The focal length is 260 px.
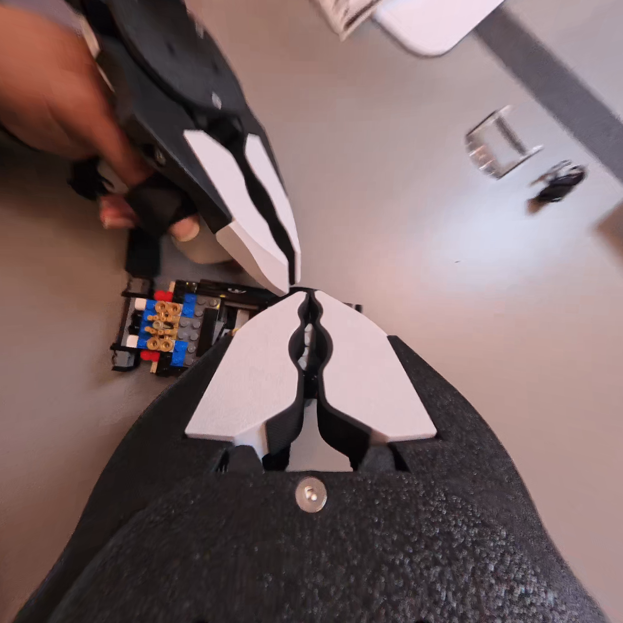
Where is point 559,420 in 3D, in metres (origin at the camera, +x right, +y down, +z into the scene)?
(0.189, 0.083, 0.199)

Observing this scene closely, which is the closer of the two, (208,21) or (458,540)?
(458,540)

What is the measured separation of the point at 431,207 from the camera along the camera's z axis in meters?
0.22

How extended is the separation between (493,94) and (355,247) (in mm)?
191

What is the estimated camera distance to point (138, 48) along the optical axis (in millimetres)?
99

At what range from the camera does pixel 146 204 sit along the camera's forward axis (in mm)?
131

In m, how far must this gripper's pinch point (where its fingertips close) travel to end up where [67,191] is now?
0.22

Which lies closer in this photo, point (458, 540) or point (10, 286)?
point (458, 540)

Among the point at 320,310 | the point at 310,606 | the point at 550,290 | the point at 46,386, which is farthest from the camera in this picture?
the point at 550,290

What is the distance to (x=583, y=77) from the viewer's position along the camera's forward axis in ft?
0.78

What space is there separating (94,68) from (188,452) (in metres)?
0.17

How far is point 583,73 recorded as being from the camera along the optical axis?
0.782ft

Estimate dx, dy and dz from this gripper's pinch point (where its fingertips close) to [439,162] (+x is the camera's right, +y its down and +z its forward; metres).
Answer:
(0.109, -0.118, 0.078)

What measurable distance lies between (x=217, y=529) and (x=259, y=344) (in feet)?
0.18

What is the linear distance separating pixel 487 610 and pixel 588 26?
17.36 inches

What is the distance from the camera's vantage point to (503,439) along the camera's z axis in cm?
19.5

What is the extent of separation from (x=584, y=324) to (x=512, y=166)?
5.62 inches

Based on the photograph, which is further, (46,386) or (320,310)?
(46,386)

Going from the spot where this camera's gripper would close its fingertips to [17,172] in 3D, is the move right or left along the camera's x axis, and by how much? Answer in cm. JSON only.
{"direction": "left", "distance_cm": 23.0}

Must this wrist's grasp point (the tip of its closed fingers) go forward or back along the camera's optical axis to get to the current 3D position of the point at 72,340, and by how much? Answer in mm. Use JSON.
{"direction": "forward", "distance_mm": 47}

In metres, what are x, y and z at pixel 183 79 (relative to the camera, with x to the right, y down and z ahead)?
(-0.056, -0.102, 0.115)

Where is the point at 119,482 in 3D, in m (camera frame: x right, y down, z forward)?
(-0.040, 0.036, 0.055)

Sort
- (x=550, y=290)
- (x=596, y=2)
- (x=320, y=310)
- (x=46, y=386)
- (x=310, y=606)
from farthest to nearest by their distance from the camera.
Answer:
(x=596, y=2) > (x=550, y=290) > (x=46, y=386) > (x=320, y=310) > (x=310, y=606)

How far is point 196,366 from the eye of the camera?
8.3 centimetres

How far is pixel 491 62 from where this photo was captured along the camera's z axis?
236 mm

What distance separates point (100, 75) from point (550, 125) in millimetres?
331

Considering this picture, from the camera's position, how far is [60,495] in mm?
177
